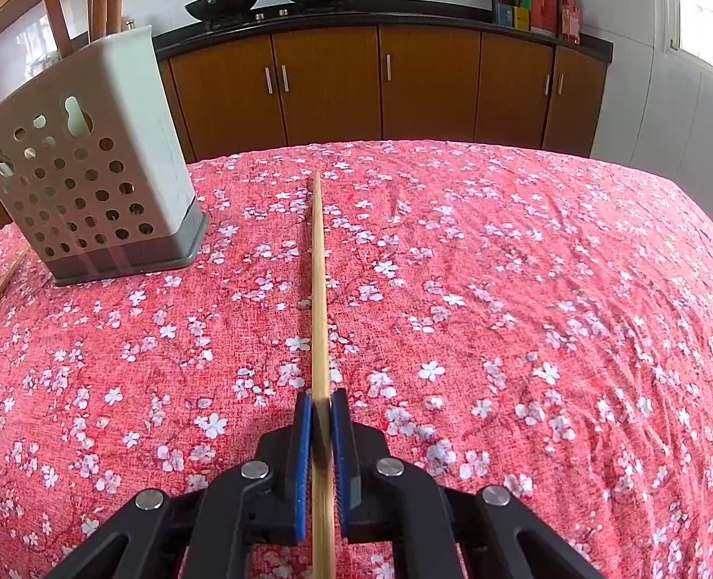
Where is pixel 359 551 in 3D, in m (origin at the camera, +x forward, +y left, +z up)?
(0.088, -0.003, -0.085)

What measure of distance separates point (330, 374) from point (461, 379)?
0.178ft

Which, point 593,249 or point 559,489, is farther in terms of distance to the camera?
point 593,249

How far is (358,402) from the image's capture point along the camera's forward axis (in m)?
0.129

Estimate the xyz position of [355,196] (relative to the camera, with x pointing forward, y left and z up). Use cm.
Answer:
(23.7, 0.0, 6.6)

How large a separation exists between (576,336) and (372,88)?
1263 mm

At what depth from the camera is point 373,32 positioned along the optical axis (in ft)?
3.203

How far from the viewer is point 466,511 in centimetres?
6.1

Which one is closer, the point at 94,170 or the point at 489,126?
the point at 94,170

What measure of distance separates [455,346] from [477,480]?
0.195 ft

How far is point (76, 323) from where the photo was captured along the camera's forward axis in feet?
0.513

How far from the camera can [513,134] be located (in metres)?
1.332

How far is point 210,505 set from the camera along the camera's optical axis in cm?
5.3

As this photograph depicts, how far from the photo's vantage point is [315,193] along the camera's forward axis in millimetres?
232

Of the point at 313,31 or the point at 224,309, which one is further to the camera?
the point at 313,31

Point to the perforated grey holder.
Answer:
[90,190]

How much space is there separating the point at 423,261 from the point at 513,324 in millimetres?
60

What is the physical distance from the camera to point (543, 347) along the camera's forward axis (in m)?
0.144
